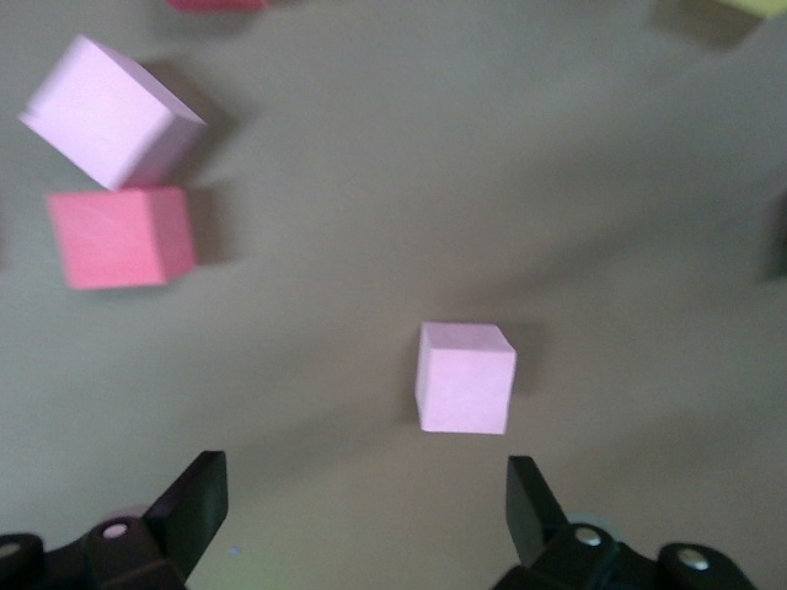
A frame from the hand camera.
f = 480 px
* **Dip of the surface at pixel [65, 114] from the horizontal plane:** 2 deg
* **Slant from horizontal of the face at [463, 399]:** 1 deg
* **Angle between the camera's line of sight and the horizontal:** 76 deg
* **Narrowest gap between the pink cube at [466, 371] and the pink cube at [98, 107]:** 206mm
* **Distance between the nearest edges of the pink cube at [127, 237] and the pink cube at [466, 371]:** 172mm
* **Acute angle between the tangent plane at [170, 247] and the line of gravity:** 1 deg
